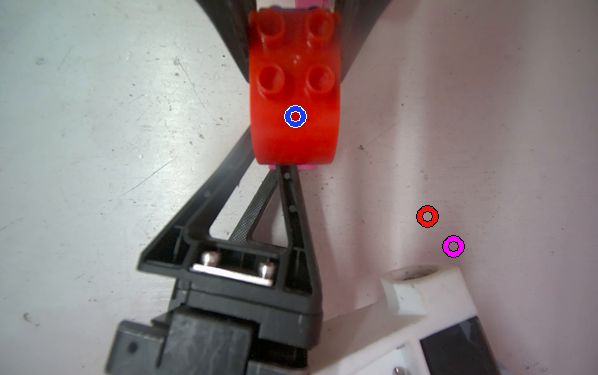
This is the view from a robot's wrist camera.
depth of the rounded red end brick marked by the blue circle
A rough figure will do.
Approx. 0.07 m.
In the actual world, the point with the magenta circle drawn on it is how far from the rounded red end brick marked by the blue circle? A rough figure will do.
Approx. 0.19 m.
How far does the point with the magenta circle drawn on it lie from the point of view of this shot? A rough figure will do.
Approx. 0.18 m.
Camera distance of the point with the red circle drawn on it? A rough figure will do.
Approx. 0.18 m.
